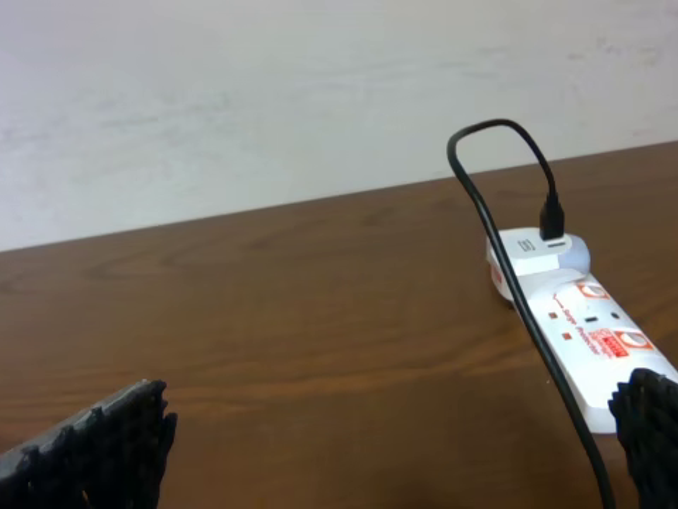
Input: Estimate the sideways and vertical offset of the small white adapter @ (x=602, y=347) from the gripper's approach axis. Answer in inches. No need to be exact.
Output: 6 inches to the right / 4 inches down
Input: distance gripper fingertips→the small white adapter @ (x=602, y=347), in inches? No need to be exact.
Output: 10 inches
